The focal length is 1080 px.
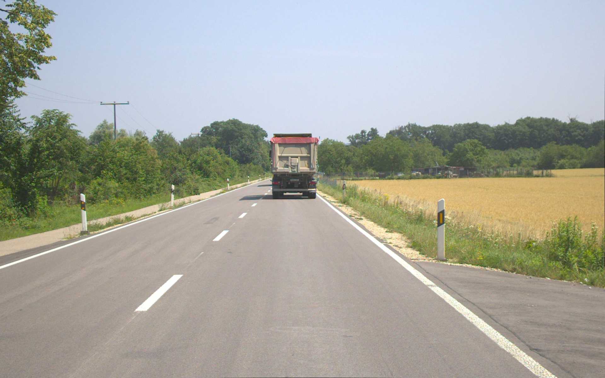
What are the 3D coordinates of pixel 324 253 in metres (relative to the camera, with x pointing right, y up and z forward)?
(0.44, -1.23, 19.53)

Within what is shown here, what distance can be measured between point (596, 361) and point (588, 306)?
4.10m

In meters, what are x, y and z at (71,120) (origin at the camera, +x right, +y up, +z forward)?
(-14.06, 3.94, 66.26)

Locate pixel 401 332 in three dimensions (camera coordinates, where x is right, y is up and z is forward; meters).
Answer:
(0.95, -1.38, 10.20)

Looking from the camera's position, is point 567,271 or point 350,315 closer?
point 350,315

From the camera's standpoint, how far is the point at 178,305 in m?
12.1

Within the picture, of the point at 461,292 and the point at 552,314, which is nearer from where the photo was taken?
the point at 552,314

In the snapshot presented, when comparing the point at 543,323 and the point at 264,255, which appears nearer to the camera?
the point at 543,323

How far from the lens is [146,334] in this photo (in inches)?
394

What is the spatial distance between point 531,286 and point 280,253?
19.7ft

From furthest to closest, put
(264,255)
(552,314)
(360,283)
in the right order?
(264,255)
(360,283)
(552,314)

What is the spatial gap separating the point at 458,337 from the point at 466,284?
4599 millimetres

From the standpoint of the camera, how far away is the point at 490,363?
853 centimetres

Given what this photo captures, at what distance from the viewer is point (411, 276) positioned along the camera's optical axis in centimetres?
1547

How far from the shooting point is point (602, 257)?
671 inches

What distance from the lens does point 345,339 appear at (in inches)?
382

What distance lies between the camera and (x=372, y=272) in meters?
16.1

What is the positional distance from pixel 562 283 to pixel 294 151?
142ft

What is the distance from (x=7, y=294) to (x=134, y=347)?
17.9 feet

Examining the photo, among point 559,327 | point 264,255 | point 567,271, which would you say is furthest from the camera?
point 264,255

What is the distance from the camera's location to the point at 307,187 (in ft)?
192

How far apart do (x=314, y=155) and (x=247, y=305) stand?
46316 millimetres

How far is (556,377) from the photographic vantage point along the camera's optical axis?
26.3 ft
